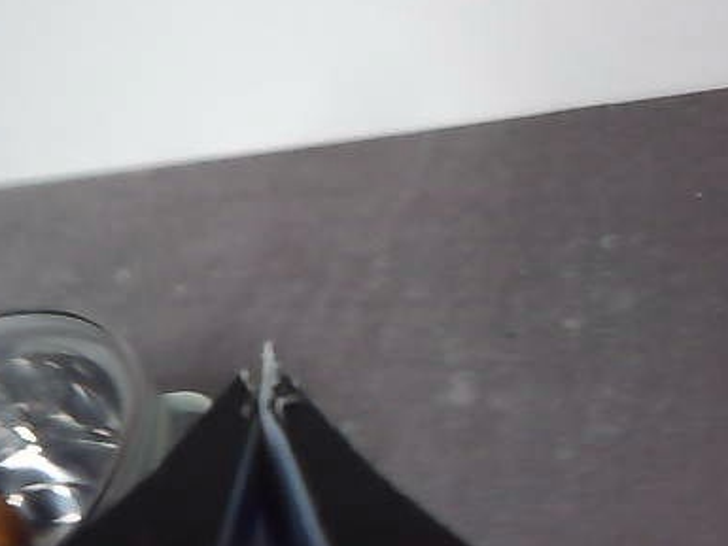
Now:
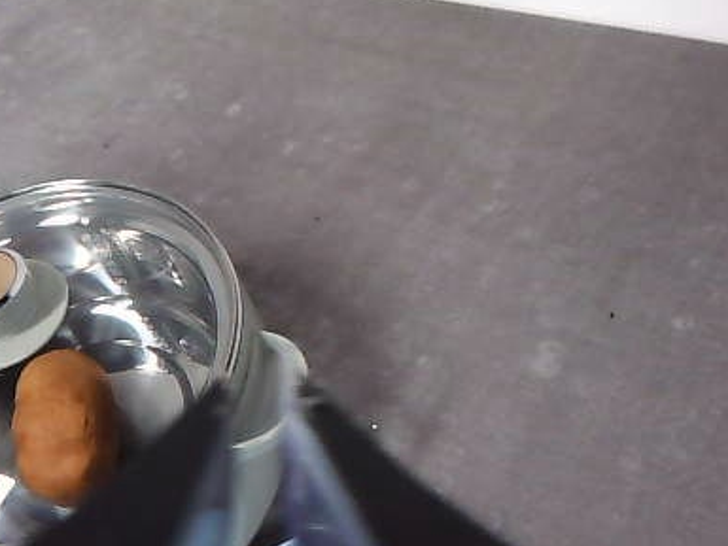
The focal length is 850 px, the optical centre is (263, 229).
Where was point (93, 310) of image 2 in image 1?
[3, 463]
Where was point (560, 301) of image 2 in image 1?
[460, 338]
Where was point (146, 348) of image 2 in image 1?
[57, 486]
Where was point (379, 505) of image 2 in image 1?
on the gripper
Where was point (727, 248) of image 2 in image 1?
[592, 254]
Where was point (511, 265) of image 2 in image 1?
[407, 322]
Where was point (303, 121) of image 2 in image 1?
[189, 266]
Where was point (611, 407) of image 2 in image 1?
[533, 410]
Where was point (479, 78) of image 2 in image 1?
[340, 191]
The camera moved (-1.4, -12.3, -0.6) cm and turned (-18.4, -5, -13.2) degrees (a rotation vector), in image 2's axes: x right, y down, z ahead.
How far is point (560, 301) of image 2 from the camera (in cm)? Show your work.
Same point in image 1: (460, 338)
Lens distortion: small
With the camera's turn undone = (460, 338) rotated by (18.4, 5, 13.2) degrees = (541, 117)
Shift in y = 117 - 301 = -184 px
Pixels from centre = 117 - 229 = -112 px
Depth = (focal length × move down - pixels from centre × move ahead) / shift = (850 × (-12.3) - (-112) × (-0.6)) / (-184) = (-10455 - 67.2) / (-184) = -10522.2 / (-184) = 57.2 cm
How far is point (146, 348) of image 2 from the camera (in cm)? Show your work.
Same point in image 1: (57, 486)
Lens distortion: small
With the camera's turn undone = (57, 486) rotated by (18.4, 5, 13.2) degrees = (120, 164)
Shift in y = 164 - 348 = -184 px
Pixels from centre = 164 - 229 = -65 px
Depth = (focal length × move down - pixels from centre × move ahead) / shift = (850 × (-12.3) - (-65) × (-0.6)) / (-184) = (-10455 - 39) / (-184) = -10494 / (-184) = 57.0 cm
